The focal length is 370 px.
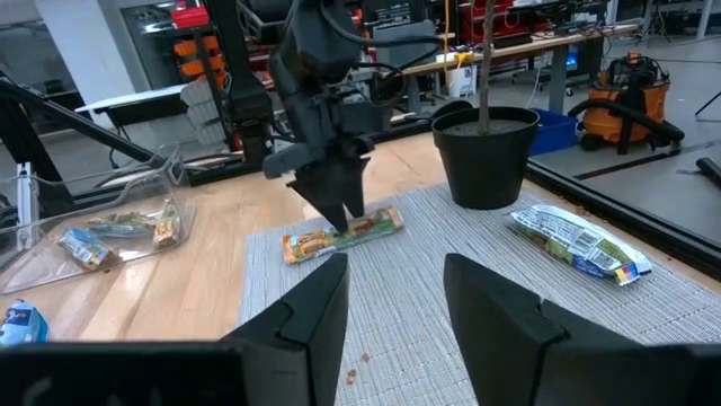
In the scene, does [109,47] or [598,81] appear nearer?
[598,81]

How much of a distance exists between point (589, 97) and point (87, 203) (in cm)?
264.4

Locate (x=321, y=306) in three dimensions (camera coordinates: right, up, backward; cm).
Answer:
(-0.8, -2.0, -7.1)

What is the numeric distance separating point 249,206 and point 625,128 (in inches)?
94.97

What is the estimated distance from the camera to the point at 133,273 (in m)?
0.437

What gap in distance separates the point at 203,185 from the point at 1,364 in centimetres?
70.5

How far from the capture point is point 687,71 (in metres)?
3.605

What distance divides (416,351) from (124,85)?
4781 mm

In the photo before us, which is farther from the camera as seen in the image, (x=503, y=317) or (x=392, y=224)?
(x=392, y=224)

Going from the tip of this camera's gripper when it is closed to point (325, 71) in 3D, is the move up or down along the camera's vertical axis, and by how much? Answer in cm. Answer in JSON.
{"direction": "up", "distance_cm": 14.0}

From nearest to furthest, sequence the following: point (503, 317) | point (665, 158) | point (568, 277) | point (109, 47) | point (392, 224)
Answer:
point (503, 317), point (568, 277), point (392, 224), point (665, 158), point (109, 47)

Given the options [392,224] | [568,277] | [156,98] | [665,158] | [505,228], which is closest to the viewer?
[568,277]

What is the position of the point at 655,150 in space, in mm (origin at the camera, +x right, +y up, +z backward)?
(1815, 332, -2235)

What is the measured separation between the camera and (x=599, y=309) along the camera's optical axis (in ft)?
0.919

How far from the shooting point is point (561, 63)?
2.629 meters

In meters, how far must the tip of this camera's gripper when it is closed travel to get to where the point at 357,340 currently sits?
0.205

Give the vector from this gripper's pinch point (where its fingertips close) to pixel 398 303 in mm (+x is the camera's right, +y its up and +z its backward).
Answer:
(21, -69, -212)

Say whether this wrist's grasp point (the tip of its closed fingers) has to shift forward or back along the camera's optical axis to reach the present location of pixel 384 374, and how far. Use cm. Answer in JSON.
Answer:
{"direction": "forward", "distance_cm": 15.0}

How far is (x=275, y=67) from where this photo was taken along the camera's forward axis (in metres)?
0.373

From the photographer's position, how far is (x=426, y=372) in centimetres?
25.6

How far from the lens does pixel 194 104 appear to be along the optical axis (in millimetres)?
2407

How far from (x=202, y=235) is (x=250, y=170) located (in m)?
0.226

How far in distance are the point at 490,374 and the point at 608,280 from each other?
11.41 inches

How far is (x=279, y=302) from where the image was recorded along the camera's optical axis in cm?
7.2

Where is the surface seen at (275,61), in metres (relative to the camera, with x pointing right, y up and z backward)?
(-0.089, 0.146, -0.371)

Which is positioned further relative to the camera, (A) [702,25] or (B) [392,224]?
(A) [702,25]

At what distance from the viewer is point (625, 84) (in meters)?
2.094
